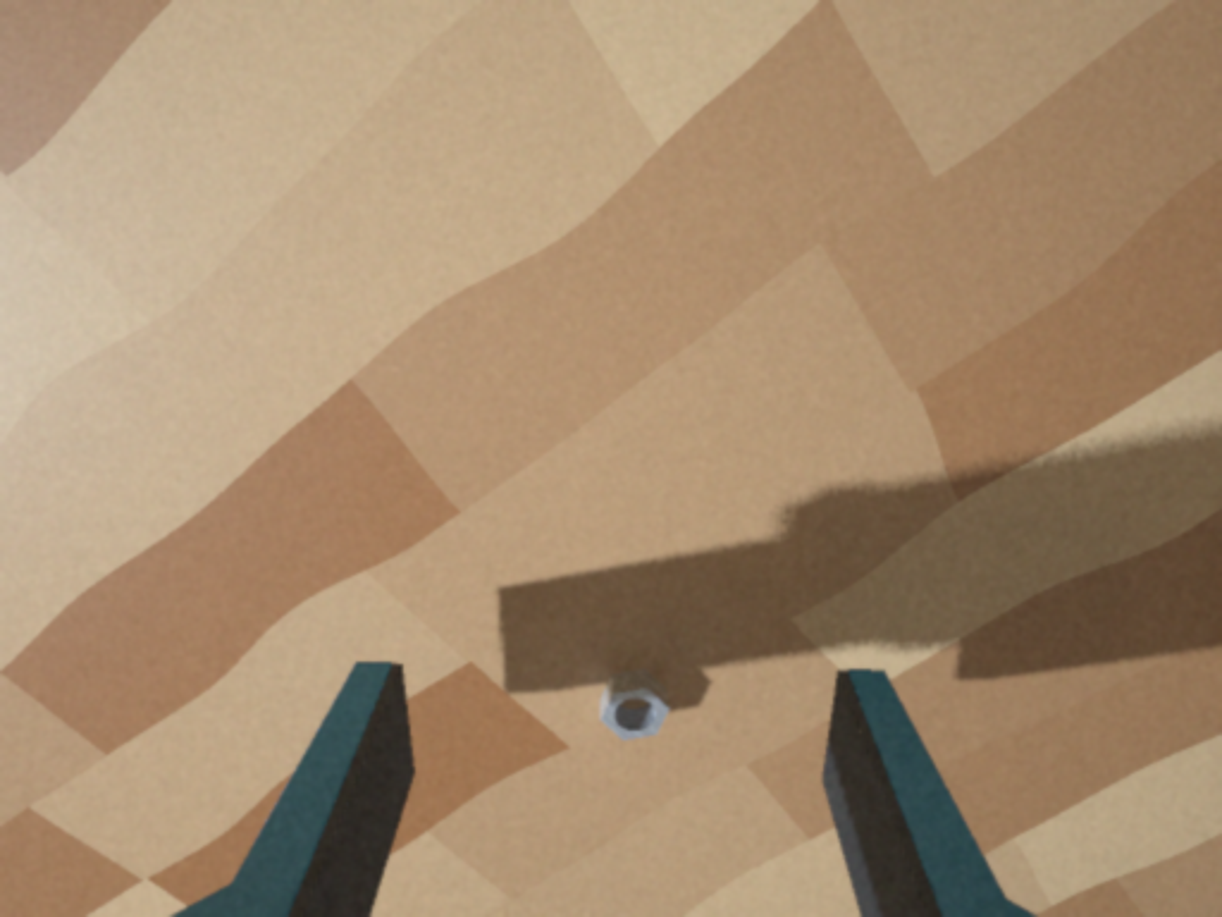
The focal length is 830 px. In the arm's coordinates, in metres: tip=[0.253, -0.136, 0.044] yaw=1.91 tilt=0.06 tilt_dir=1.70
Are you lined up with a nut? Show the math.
Nut: pixel (633, 717)
Where the gripper would land: (614, 655)
Error right in the picture ~ 0.004 m
Error up in the picture ~ -0.011 m
Picture right, in the arm's axes = (cos(yaw), sin(yaw)) = (cos(1.91), sin(1.91)) = (-0.333, 0.943)
Picture up, in the arm's axes = (-sin(yaw), cos(yaw)) = (-0.943, -0.333)
Move = error right * picture right + error up * picture up = 0.004 * (-0.333, 0.943) + (-0.011) * (-0.943, -0.333) = (0.009, 0.007) m
Goal = tip + move = (0.253, -0.136) + (0.009, 0.007) = (0.262, -0.129) m
Length of the move = sqrt(0.009**2 + 0.007**2) = 0.011 m
Lined up (within 0.02 m)? 0.011 < 0.02, so yes
